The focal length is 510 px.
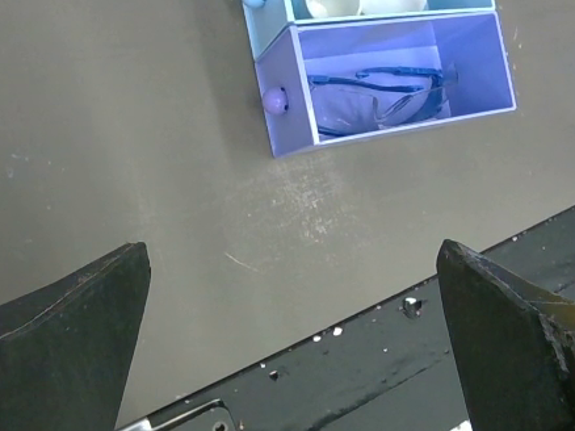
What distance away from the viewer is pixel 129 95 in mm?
345

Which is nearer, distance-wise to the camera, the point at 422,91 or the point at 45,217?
the point at 45,217

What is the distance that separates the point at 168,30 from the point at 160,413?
0.261 m

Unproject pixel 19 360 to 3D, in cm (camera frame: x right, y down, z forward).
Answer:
(-4.3, 2.3, 8.2)

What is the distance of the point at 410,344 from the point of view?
407mm

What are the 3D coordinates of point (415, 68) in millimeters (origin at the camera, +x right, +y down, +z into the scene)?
(105, -120, 414)

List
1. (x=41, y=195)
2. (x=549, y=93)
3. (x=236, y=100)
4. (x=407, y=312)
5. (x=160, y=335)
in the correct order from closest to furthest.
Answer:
(x=41, y=195)
(x=160, y=335)
(x=236, y=100)
(x=407, y=312)
(x=549, y=93)

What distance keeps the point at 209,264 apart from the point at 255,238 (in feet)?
0.124

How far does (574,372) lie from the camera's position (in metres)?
0.077

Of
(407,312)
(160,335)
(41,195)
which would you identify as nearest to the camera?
(41,195)

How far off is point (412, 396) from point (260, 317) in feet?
0.456

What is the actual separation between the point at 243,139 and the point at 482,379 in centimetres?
28.2

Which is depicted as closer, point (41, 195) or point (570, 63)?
point (41, 195)

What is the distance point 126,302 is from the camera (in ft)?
0.434

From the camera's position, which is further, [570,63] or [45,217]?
[570,63]

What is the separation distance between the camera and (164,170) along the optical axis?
0.351 m

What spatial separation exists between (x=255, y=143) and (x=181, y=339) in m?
0.146

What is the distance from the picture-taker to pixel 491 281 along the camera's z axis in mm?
110

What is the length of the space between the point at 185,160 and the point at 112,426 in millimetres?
249

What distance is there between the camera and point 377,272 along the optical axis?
0.404 metres

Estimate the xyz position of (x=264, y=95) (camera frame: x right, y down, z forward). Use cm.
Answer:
(-1.6, -8.2, 34.5)

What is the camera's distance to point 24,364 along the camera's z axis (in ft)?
0.275

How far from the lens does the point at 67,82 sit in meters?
0.331
